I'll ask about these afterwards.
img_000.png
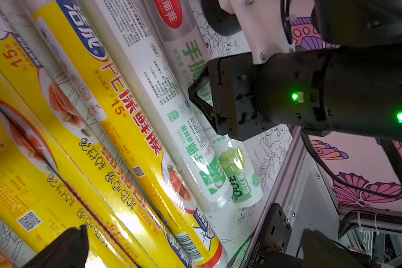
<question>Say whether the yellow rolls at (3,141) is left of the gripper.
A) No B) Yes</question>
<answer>B) Yes</answer>
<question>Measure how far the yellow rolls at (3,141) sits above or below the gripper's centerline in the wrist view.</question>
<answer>Up 0.8 centimeters</answer>
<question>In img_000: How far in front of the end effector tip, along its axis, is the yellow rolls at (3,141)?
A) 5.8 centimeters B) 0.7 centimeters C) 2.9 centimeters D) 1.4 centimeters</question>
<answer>A) 5.8 centimeters</answer>
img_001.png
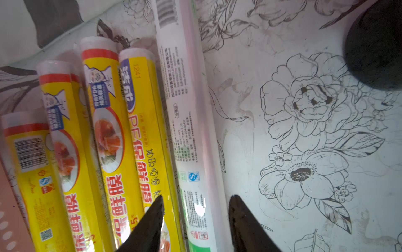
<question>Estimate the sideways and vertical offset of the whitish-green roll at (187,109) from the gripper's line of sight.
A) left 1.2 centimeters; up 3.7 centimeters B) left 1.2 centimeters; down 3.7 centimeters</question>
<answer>A) left 1.2 centimeters; up 3.7 centimeters</answer>
